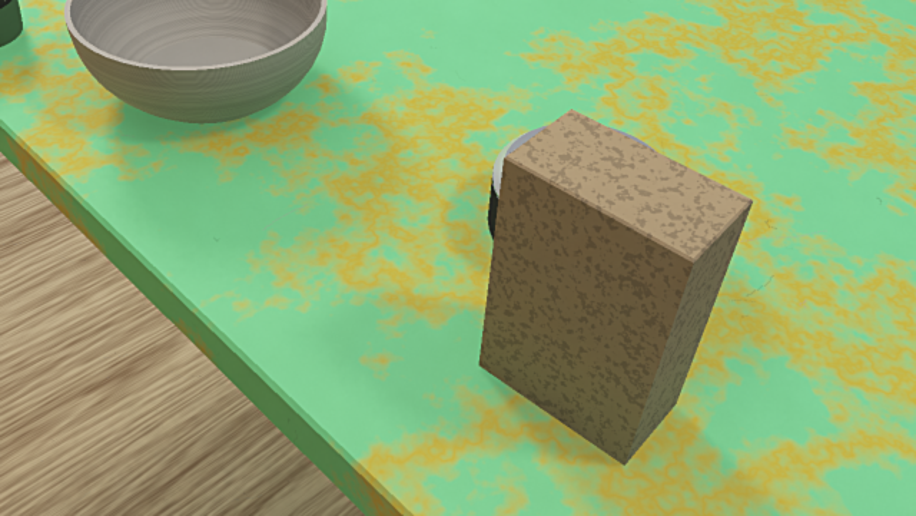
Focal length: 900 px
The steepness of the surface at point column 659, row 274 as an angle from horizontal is 90 deg.
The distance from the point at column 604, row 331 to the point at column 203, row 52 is 32 cm.
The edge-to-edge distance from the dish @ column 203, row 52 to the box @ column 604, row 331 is 17 cm.
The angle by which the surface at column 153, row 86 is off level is 83 deg.
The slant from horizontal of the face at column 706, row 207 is 0 deg.
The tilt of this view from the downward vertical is 46 deg.
